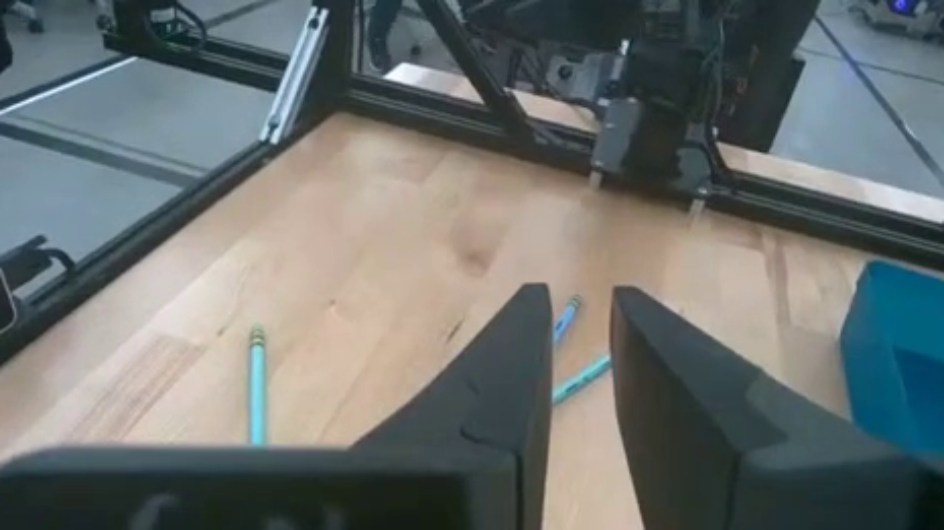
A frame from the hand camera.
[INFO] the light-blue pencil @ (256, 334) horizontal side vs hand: Left.
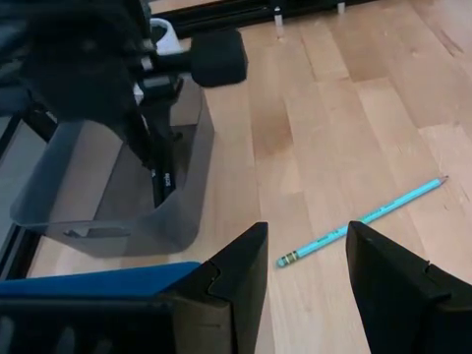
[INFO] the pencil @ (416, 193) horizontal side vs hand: Right.
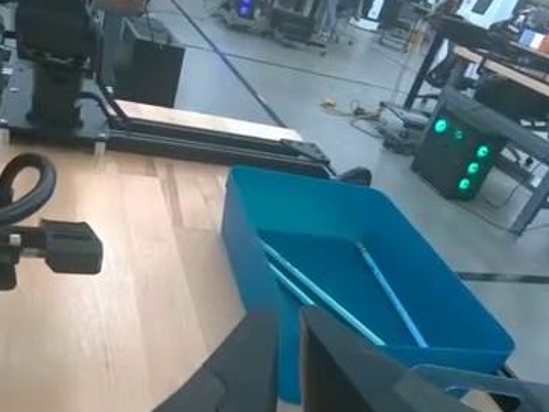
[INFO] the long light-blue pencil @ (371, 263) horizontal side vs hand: Right.
